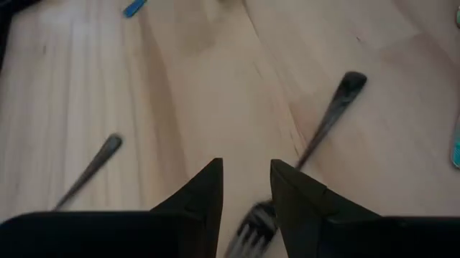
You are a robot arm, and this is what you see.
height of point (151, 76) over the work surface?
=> 0.000 m
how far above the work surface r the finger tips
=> 0.094 m
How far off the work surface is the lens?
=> 0.202 m
